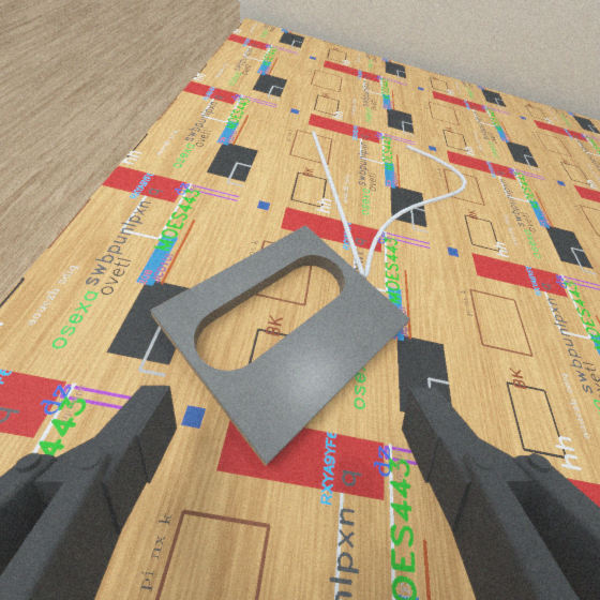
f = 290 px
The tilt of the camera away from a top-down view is 34°.
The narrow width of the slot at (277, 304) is 3.6 centimeters.
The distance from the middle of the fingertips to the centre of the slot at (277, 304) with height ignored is 6.4 centimeters.
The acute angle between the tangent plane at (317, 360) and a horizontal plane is 0°.
